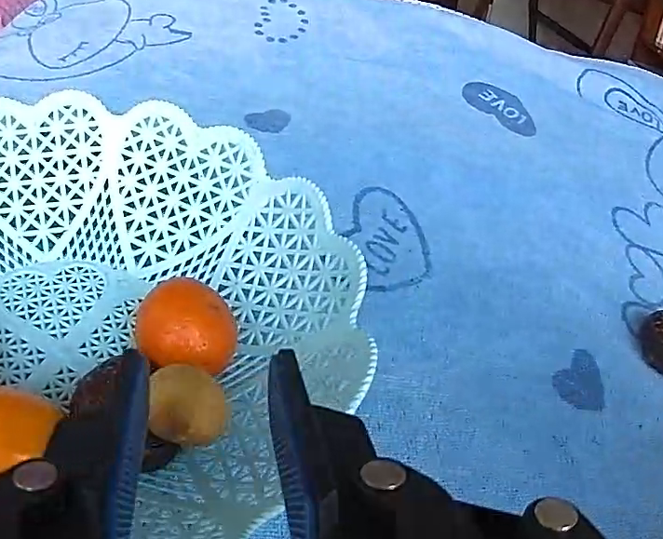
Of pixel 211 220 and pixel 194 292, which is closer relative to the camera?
pixel 194 292

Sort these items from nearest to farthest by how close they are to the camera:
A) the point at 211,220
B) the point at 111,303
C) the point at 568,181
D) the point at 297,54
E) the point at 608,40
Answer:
the point at 111,303
the point at 211,220
the point at 568,181
the point at 297,54
the point at 608,40

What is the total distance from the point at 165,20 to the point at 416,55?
0.225 metres

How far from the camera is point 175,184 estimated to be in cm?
25.0

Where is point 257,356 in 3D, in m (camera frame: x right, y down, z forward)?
(-0.027, 0.033, 0.213)

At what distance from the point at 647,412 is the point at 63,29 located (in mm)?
480

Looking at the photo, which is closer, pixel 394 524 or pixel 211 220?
pixel 394 524

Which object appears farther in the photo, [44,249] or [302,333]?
[44,249]

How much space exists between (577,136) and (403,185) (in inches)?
8.46

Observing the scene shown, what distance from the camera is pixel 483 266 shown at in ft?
0.998

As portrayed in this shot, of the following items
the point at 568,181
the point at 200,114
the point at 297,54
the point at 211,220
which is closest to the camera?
the point at 211,220

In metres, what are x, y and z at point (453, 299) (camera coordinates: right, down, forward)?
(0.061, 0.015, 0.281)

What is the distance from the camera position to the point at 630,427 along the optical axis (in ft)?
0.795

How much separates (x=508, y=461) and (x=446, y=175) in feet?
0.643

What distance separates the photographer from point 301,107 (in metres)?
0.385

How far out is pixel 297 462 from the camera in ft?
0.287

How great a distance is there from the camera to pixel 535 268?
312mm

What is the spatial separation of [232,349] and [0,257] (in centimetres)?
11.8

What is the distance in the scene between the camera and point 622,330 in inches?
11.45

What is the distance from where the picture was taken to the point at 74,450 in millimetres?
80

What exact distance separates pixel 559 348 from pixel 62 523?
0.255 m

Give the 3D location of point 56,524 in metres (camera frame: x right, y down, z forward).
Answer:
(-0.036, 0.036, 0.067)

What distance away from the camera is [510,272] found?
306 millimetres
